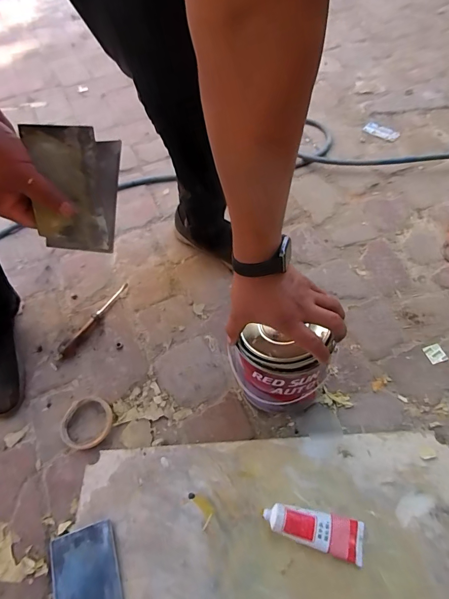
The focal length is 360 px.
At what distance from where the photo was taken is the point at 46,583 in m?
0.520

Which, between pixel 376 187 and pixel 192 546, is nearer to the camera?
pixel 192 546

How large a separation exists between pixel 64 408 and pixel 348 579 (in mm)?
525

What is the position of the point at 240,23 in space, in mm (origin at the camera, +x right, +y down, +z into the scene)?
(11, -184, 236)

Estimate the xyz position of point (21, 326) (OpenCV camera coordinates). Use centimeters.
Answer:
(-42.9, 5.6, 75.1)

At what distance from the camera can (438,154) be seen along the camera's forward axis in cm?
100.3

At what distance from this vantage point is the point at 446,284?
2.496ft

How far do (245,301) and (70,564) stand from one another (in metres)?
0.449

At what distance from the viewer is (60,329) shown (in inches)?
29.30

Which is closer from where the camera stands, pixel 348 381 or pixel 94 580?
pixel 94 580

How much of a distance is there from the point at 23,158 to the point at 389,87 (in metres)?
1.265

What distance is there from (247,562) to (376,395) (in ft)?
1.121

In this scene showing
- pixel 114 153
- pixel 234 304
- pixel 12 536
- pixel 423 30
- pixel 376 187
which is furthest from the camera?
pixel 423 30

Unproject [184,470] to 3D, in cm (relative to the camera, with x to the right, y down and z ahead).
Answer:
(-6.4, 27.5, 57.3)

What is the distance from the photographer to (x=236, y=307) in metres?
0.475

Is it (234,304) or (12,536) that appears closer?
(234,304)

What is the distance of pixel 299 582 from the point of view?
48.6 centimetres

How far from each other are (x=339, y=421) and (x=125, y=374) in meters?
0.403

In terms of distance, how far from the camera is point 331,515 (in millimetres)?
516

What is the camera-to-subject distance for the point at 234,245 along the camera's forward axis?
0.429m

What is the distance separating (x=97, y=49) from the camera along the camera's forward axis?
1518mm

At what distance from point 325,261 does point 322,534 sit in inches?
20.60

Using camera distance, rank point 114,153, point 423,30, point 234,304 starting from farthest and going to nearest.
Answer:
point 423,30 > point 234,304 > point 114,153
